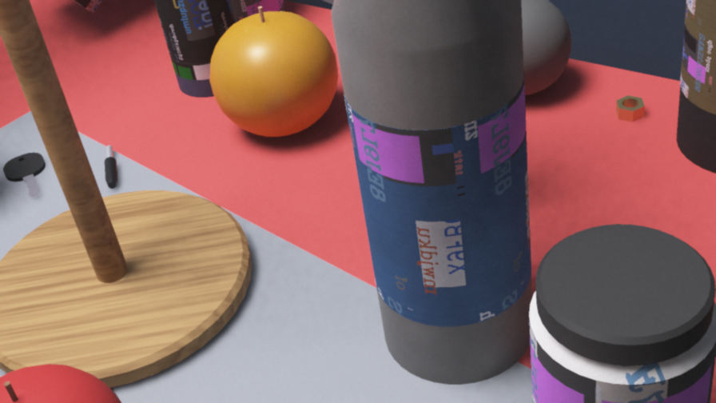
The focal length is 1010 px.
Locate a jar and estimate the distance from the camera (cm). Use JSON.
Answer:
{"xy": [622, 319], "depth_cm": 37.3}

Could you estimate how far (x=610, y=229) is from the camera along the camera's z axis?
0.412 metres

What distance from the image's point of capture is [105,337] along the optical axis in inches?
20.82

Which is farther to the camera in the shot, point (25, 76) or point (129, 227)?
point (129, 227)

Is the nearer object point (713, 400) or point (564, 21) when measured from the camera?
point (713, 400)

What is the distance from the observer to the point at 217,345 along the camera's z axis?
53.3cm

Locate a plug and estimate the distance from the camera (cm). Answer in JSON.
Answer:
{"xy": [110, 169], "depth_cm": 66.1}

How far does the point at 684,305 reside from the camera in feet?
1.228

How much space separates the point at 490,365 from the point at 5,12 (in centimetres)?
27.8

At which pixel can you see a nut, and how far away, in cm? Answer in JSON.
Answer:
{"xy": [630, 108], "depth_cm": 63.6}

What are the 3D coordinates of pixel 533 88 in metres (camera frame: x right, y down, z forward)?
(0.113, -0.073, 0.653)

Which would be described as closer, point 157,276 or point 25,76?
point 25,76

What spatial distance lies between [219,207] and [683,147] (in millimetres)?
278

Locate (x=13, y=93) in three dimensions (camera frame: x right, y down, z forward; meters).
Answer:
(-0.263, -0.083, 0.773)

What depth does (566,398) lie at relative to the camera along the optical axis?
1.296 feet

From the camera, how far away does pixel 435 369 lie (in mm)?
487

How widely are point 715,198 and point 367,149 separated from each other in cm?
24.9

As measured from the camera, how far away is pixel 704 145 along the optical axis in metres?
0.584

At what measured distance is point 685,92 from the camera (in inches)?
22.96

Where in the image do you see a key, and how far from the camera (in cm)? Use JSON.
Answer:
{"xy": [25, 171], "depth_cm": 68.1}

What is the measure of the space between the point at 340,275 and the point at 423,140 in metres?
0.177
